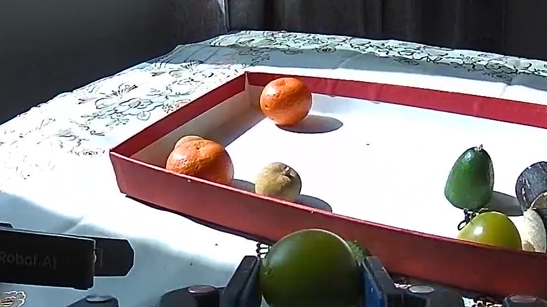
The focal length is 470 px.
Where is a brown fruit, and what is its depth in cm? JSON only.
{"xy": [279, 180], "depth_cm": 28.5}
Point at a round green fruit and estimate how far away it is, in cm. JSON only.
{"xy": [310, 278], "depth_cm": 11.9}
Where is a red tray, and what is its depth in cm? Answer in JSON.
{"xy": [376, 239], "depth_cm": 22.8}
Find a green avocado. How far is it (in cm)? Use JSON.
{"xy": [469, 175], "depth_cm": 27.8}
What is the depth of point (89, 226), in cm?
29.0
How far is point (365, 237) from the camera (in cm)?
23.0
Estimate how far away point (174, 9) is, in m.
0.889
